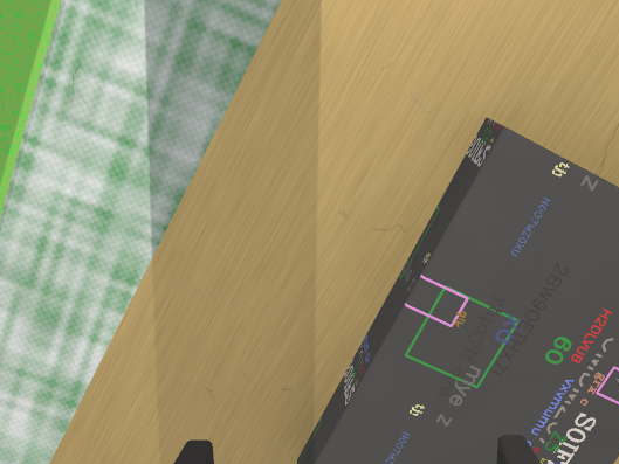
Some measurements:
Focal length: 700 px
How far apart sideways are the gripper tips and the box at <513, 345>, and in what direction? Report lengths in meters. right: 0.051
How far apart sideways are the gripper tips and pixel <94, 299>, and in what direction? Report lengths in meters. left: 0.090
With 0.082 m more along my pointing direction, would I still be short of the box? Nope
What is the depth gap between the gripper fingertips and pixel <94, 299>, along the approach direction only? Report lengths in meters. Just the number. 0.083
